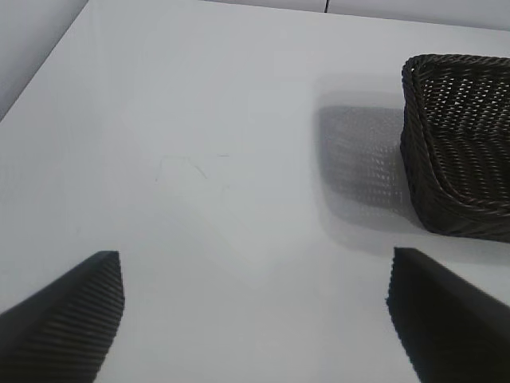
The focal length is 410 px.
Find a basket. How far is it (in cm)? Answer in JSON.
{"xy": [456, 135], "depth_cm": 49.6}
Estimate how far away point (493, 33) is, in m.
0.67
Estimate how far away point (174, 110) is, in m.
0.50
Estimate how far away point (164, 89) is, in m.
0.53
